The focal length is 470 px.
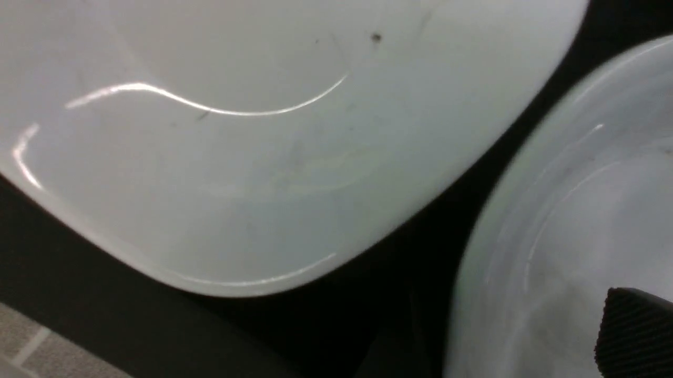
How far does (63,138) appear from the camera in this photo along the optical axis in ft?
0.335

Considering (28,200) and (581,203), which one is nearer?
(28,200)

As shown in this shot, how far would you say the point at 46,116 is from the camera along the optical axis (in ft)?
0.334

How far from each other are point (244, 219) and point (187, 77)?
0.038 m

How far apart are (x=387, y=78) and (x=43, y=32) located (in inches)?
3.01

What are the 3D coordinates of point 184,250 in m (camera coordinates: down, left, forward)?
(0.012, 0.033, 0.102)

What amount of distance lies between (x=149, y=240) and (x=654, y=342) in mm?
104

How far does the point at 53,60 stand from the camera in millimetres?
104

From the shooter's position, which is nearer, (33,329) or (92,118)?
(92,118)

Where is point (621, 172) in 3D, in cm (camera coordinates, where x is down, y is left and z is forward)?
(-0.6, -7.3, 12.4)

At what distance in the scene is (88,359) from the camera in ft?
0.455

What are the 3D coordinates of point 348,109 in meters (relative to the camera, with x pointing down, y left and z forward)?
(-0.021, -0.002, 0.115)

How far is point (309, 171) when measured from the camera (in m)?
0.112

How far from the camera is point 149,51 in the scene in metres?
0.112

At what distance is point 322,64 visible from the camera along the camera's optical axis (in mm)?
116

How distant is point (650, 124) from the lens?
4.59 inches

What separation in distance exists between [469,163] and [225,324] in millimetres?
66

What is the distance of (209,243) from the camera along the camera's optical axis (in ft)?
0.342

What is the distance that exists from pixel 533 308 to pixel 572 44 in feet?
0.226

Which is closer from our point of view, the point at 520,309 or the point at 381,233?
the point at 381,233
